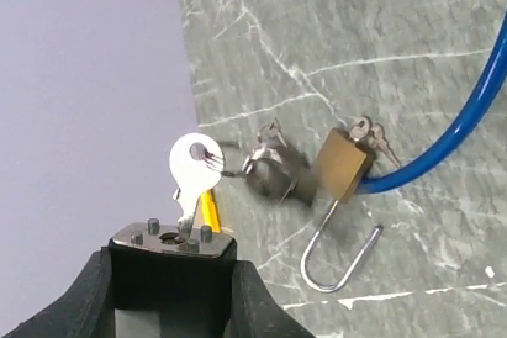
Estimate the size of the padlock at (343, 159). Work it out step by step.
Real span ≈ 4.7 cm
Opposite edges: (325, 189), (355, 141)
Span in pixels = sqrt((355 - 325)^2 + (189 - 141)^2) = 57 px
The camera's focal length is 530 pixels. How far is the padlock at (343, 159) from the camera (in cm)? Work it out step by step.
Distance = focal length * real span / span in pixels = 530 * 4.7 / 57 = 43.7 cm
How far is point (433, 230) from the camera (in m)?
0.384
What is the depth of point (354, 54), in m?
0.449
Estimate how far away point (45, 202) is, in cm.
69.8
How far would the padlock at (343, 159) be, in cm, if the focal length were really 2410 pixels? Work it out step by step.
Distance = focal length * real span / span in pixels = 2410 * 4.7 / 57 = 198.7 cm
